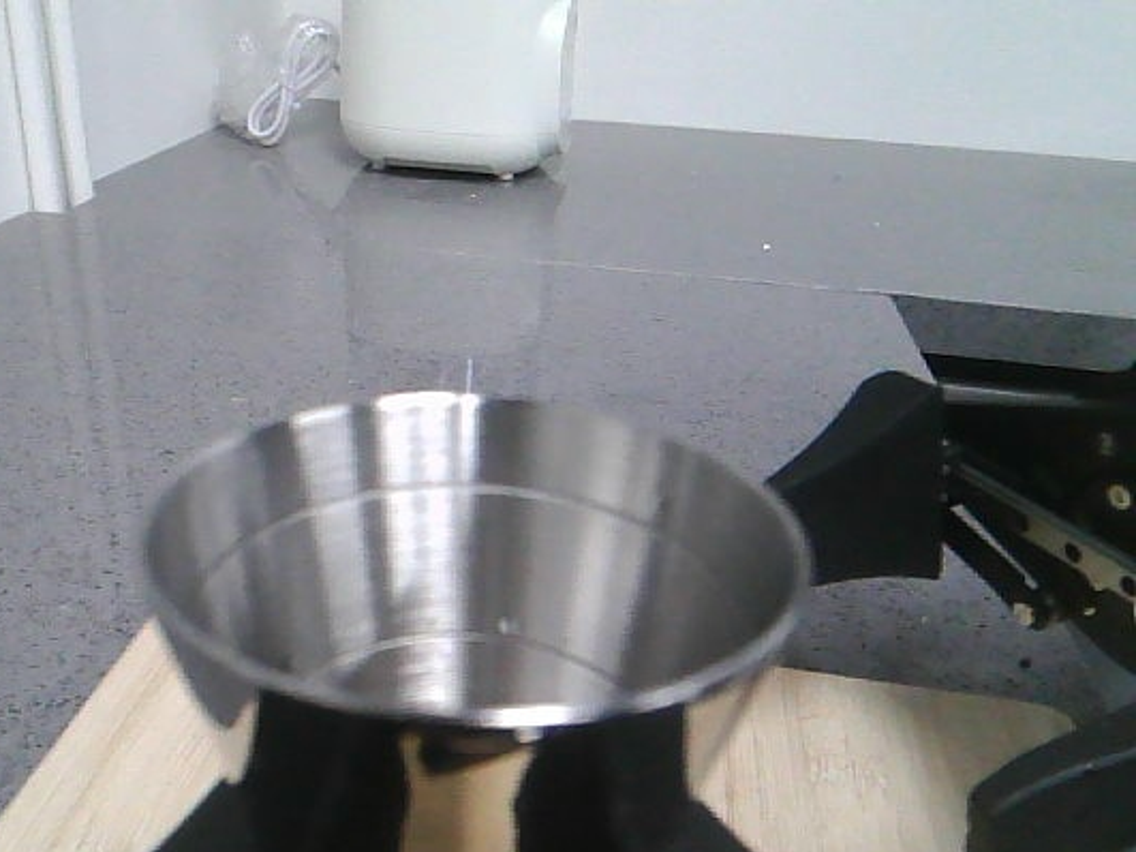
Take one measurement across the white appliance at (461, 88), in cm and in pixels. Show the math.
Real size: about 20.2 cm
Edge pixels: (343, 88), (570, 88)
Size in pixels = 570 - 343 = 227 px
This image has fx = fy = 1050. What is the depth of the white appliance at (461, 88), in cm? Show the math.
Distance from the camera = focal length * real size / size in pixels = 1050 * 20.2 / 227 = 93.4 cm
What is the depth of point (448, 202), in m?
0.883
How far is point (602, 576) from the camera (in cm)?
9.2
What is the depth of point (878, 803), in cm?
27.6
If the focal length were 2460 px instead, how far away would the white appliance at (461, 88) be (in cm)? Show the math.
Distance from the camera = focal length * real size / size in pixels = 2460 * 20.2 / 227 = 218.9 cm
